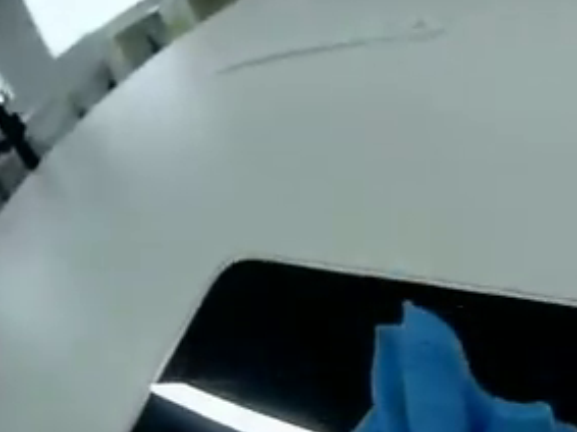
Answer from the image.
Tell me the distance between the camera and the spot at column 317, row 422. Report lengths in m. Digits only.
0.145
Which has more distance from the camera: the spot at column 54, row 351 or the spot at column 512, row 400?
spot at column 54, row 351
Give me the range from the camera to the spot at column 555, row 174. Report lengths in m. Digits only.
0.189
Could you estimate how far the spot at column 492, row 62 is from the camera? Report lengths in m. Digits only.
0.302
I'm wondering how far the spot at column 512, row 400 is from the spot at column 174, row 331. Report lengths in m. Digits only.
0.174
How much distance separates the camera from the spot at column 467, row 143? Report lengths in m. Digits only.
0.234
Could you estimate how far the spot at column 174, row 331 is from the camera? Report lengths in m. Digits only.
0.226
